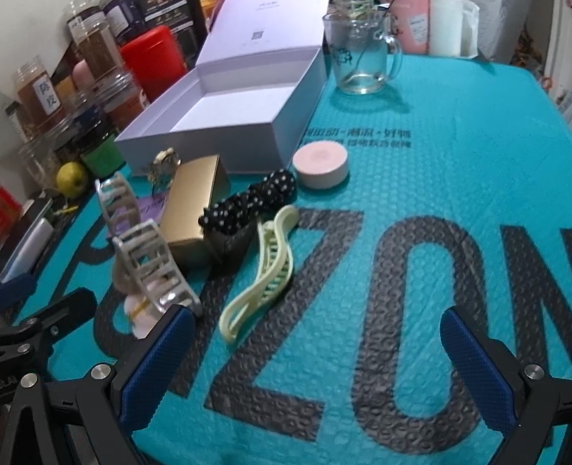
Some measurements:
please estimate depth for the spot at (216, 74) -> about 44.3 cm
please estimate depth for the spot at (148, 64) -> about 39.4 cm
please estimate depth for the spot at (252, 4) -> about 43.3 cm
please estimate depth for the spot at (417, 7) -> about 35.7 cm
please estimate depth for the spot at (393, 146) -> about 27.8 cm
please estimate depth for the spot at (373, 285) -> about 19.3 cm
The spot at (420, 338): more than 30 cm from the lens or not? -> no
What's the straight distance from the spot at (252, 4) over to the spot at (216, 74)? -> about 16.2 cm
